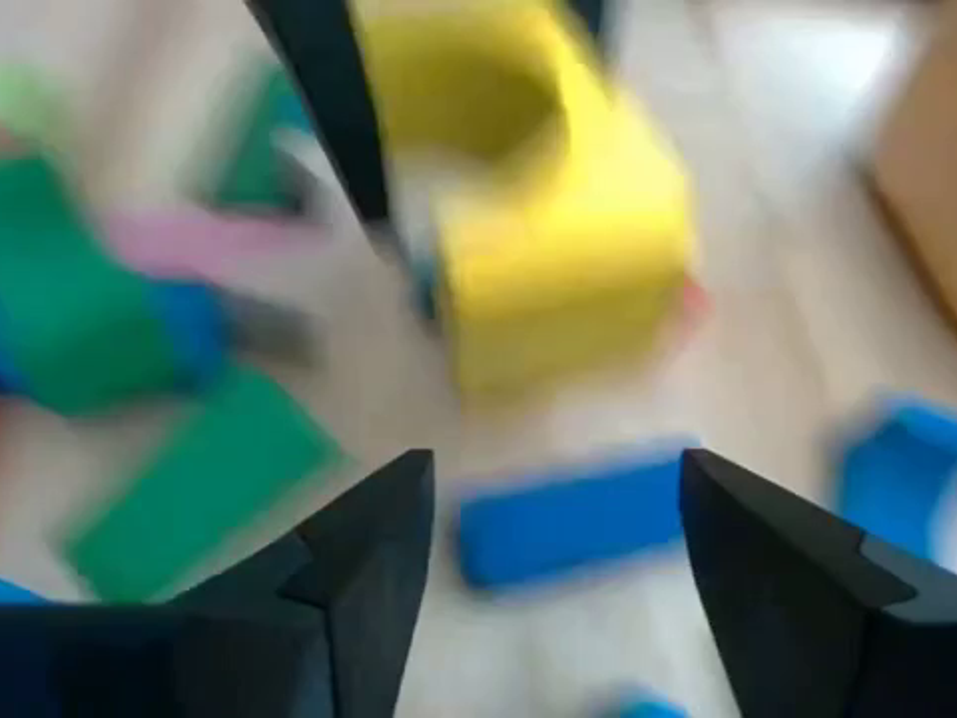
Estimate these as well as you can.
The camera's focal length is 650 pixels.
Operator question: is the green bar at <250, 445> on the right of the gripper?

no

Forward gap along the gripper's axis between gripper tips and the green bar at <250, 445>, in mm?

40

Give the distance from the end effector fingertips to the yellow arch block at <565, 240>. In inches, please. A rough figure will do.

2

